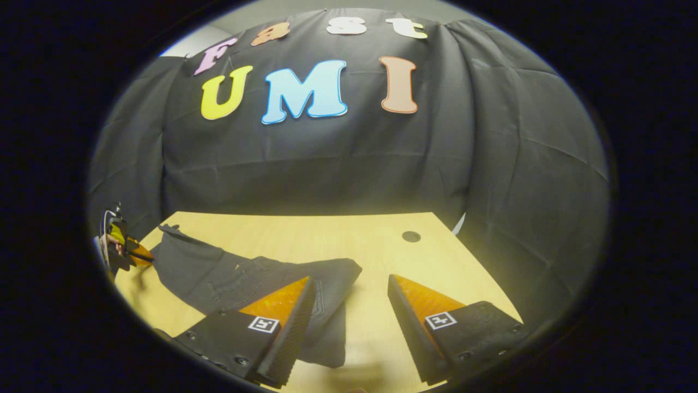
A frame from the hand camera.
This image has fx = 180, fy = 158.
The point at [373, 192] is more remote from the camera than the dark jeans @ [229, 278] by 47.1 centimetres.
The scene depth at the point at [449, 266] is 36.0 centimetres.
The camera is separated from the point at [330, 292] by 23.3 centimetres.
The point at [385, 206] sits 79.1 centimetres from the camera.
